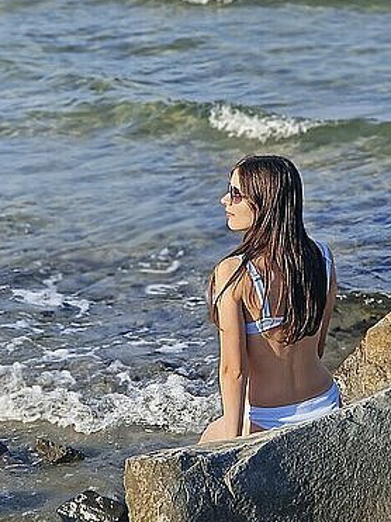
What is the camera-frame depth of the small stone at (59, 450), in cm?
694.5
